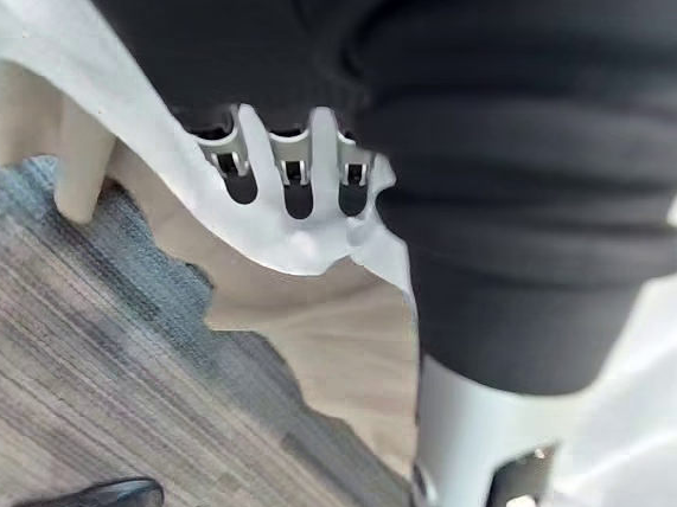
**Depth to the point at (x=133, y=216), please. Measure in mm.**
Around 499 millimetres.

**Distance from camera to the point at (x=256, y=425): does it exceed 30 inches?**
No.

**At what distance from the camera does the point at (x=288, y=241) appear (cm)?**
Around 17.7 centimetres.

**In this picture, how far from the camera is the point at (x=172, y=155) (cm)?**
Around 17.4 centimetres.

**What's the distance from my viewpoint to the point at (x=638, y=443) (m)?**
Around 0.159 metres.

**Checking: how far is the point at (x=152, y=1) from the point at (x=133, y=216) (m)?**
Around 0.505 metres.

